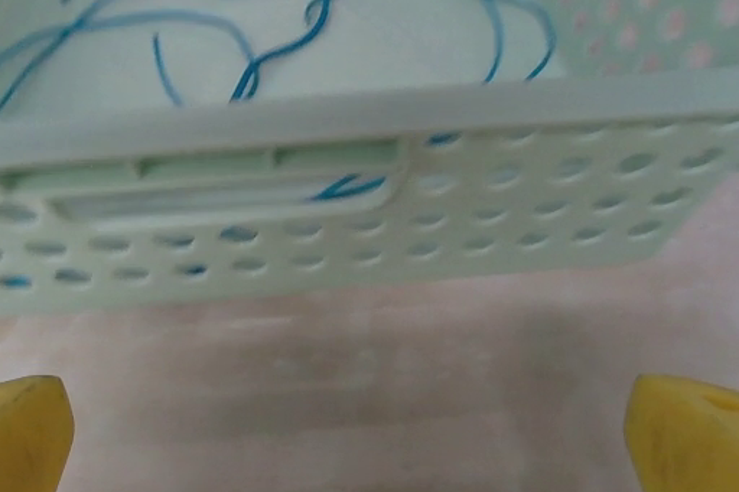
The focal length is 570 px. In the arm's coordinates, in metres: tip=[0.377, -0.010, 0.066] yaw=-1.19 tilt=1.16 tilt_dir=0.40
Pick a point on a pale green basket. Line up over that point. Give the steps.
Pale green basket: at (319, 201)
Going straight down, the gripper lands at: (357, 486)
Offset right in the picture ≈ -0.007 m
Offset up in the picture ≈ 0.045 m
Picture right, in the arm's axes = (cos(yaw), sin(yaw)) = (cos(-1.19), sin(-1.19)) = (0.372, -0.928)
Picture up, in the arm's axes = (-sin(yaw), cos(yaw)) = (0.928, 0.372)
Move = offset right × picture right + offset up × picture up = -0.007 × (0.372, -0.928) + 0.045 × (0.928, 0.372) = (0.039, 0.023) m
Target = tip + move = (0.377, -0.010) + (0.039, 0.023) = (0.416, 0.013) m
Length of the move = √(0.039² + 0.023²) = 0.045 m
Lined up already (within 0.02 m)? 0.045 ≥ 0.02, so no
